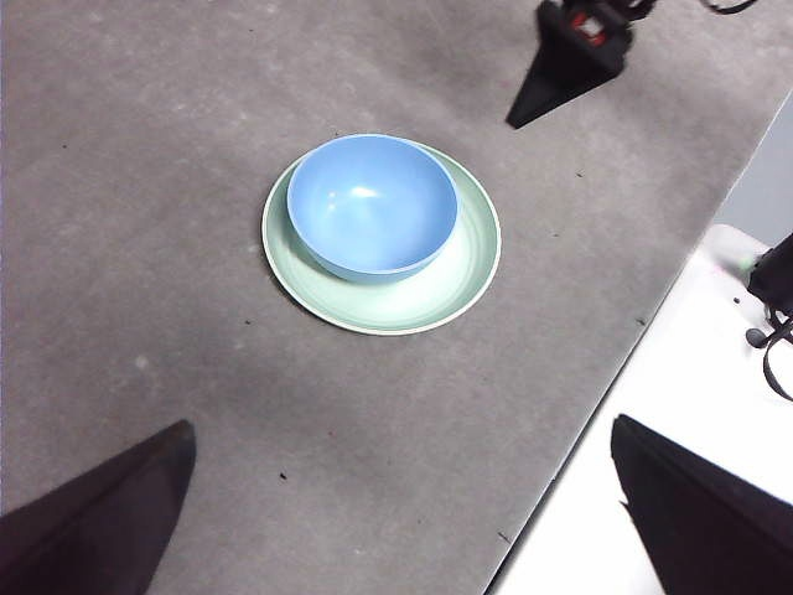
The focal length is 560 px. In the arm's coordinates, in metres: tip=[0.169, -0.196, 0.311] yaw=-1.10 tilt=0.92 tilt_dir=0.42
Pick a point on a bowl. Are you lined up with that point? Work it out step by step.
Bowl: at (373, 205)
Where the gripper would land if lowered straight down: (375, 578)
Offset right in the image: about -0.011 m
Offset up in the image: about 0.296 m
Image right, in the arm's axes = (cos(yaw), sin(yaw)) = (cos(-1.10), sin(-1.10)) = (0.454, -0.891)
Image up, in the arm's axes = (-sin(yaw), cos(yaw)) = (0.891, 0.454)
Move = offset right * image right + offset up * image up = -0.011 * (0.454, -0.891) + 0.296 * (0.891, 0.454) = (0.259, 0.144) m
New position = tip + move = (0.169, -0.196) + (0.259, 0.144) = (0.428, -0.052) m
Distance to move = sqrt(0.259^2 + 0.144^2) = 0.296 m
Lined up (within 0.02 m)? 0.296 >= 0.02, so no
